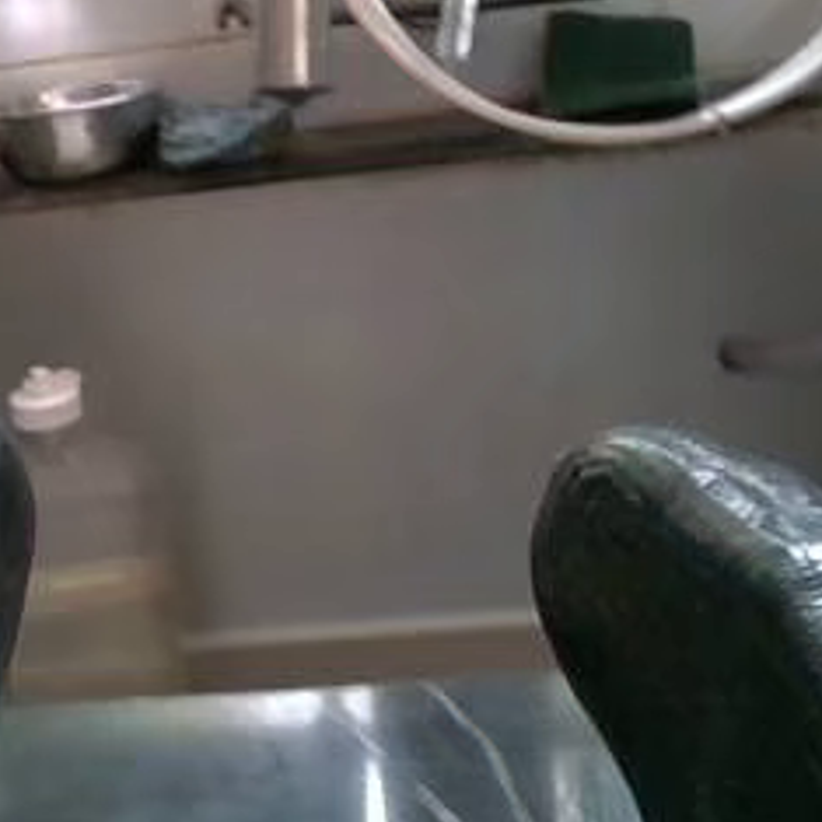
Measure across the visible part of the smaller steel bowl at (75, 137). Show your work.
True span ≈ 3.9 cm
Edges: (66, 89), (84, 178)
Span in the image = √((84 - 66)² + (178 - 89)²) = 91 px
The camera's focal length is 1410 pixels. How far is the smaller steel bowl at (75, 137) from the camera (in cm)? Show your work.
Depth = focal length × true span / span in the image = 1410 × 3.9 / 91 = 60.4 cm
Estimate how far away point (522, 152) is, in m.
0.574
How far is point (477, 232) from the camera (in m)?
0.588
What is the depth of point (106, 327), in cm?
62.2
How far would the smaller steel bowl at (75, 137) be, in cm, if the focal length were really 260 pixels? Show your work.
Depth = focal length × true span / span in the image = 260 × 3.9 / 91 = 11.1 cm
